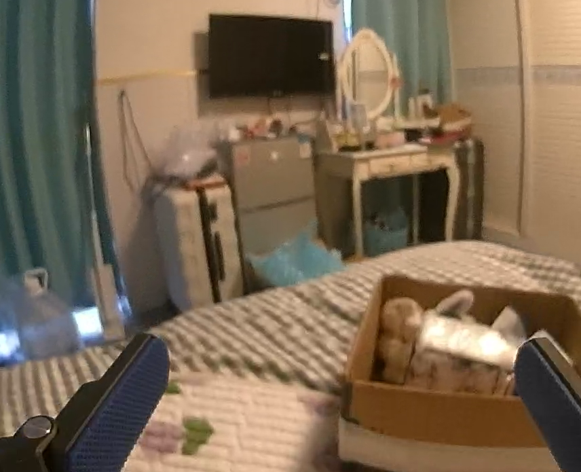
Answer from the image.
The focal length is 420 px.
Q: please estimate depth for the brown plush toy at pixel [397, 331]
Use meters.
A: 0.40 meters
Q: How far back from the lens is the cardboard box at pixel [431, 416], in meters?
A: 0.25 meters
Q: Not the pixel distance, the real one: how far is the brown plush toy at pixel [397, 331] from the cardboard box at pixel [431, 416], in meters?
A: 0.16 meters
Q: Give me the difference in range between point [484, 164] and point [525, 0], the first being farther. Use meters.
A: 0.62 meters
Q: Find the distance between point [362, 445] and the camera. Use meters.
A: 0.28 meters
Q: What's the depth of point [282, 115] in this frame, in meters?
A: 2.17 meters
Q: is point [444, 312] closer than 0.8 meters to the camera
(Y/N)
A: Y
